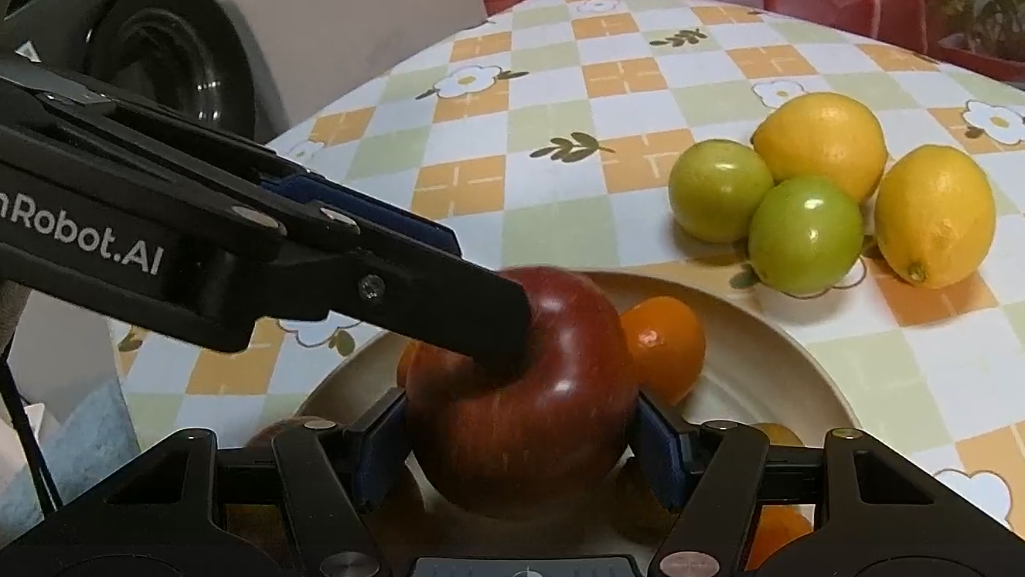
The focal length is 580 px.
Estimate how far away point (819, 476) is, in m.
0.08
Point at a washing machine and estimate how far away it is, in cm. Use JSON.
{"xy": [160, 39], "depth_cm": 94.8}
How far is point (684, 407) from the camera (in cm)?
18.9
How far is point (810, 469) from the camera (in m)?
0.08
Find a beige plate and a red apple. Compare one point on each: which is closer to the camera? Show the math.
Beige plate: pixel (771, 363), depth ≈ 17.8 cm
Red apple: pixel (524, 403), depth ≈ 11.3 cm
Compare the depths: 11.3 < 17.8
Answer: red apple
